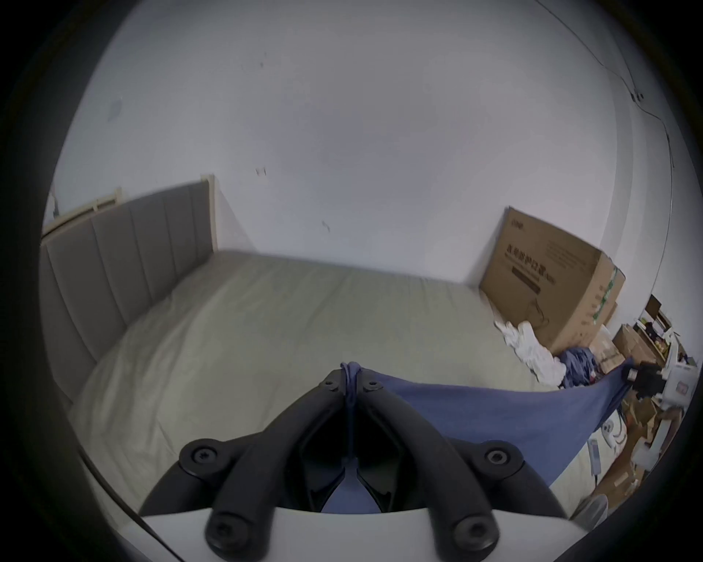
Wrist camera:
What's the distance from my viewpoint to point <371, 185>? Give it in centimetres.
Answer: 85.1 centimetres.
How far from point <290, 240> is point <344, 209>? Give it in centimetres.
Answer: 30.2 centimetres.
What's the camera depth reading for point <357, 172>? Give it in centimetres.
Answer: 82.3 centimetres.
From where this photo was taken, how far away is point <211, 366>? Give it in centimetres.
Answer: 39.5 centimetres.
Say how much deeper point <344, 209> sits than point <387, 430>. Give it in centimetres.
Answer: 84.2 centimetres.
